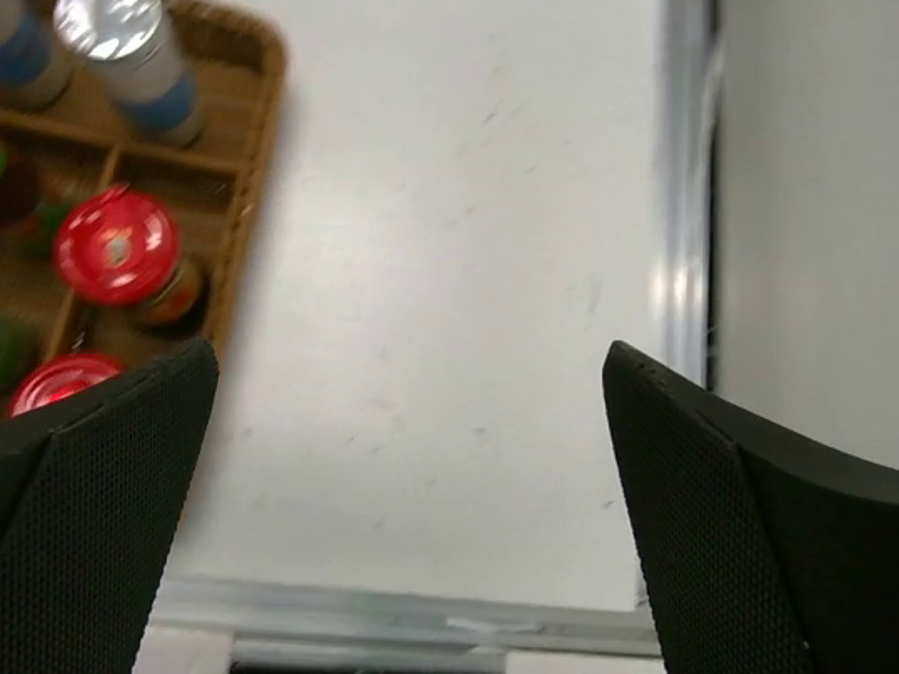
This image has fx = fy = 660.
> Along the approach axis only, how far from the fingertips to the silver cap at (109, 17)?
0.273 metres.
> What's the lateral misalignment of the red cap at (114, 244) relative to the jaws?
Left: 0.172 metres.
> From the jaws, how far left or right is the silver cap at (109, 17)?
Left: 0.184 metres.
> Does the TCP fall short of the red cap at (114, 244) after 0.1 metres along its heading? Return a boolean.
True
